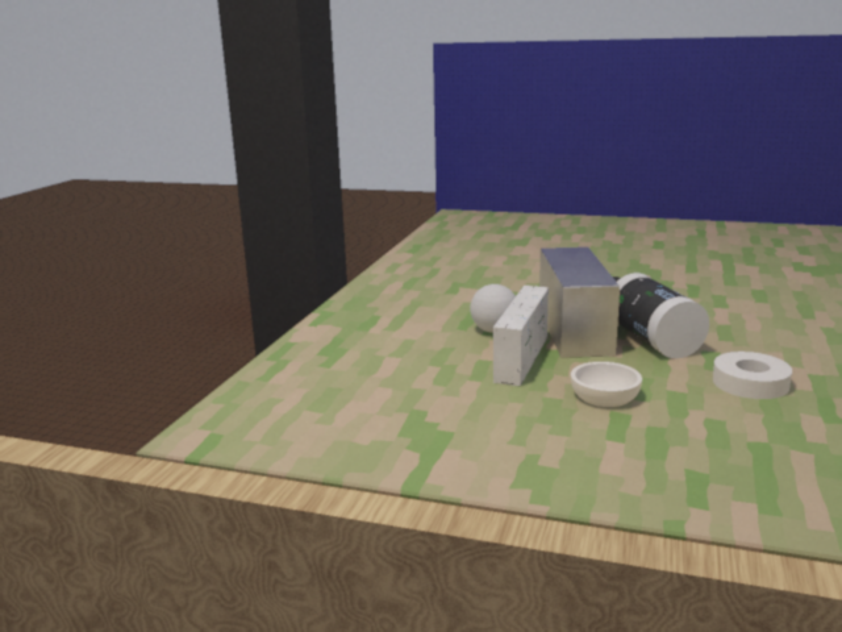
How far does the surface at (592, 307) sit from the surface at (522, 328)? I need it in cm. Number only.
10.4

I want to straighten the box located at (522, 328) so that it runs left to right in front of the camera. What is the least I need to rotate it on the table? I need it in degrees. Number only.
70

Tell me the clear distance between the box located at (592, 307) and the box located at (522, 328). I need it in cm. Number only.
0.5

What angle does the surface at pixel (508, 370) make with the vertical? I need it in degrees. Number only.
0

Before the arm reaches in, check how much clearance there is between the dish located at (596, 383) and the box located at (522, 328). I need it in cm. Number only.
5.0

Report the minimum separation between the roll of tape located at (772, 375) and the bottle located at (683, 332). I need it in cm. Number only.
4.1

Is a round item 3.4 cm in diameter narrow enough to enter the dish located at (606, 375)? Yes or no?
yes

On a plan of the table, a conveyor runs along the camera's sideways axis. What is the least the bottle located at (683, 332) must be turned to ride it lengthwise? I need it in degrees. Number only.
75

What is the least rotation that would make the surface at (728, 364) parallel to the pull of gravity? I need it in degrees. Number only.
90

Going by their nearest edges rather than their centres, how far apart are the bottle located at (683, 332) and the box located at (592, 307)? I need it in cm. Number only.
0.9

